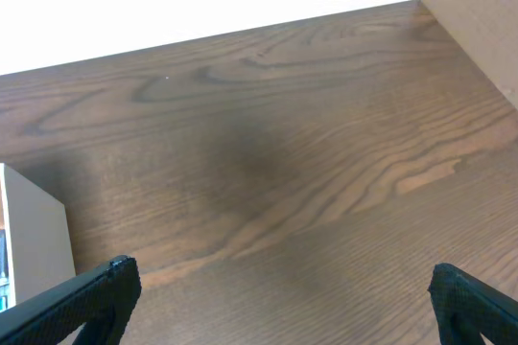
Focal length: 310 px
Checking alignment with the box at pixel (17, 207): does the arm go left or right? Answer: left
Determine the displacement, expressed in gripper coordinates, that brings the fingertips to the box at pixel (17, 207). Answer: left 222 millimetres, down 63 millimetres, forward 148 millimetres
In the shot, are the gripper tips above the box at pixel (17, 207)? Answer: no
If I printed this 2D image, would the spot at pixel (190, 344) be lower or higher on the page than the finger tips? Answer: lower
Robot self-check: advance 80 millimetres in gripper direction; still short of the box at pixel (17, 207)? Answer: yes
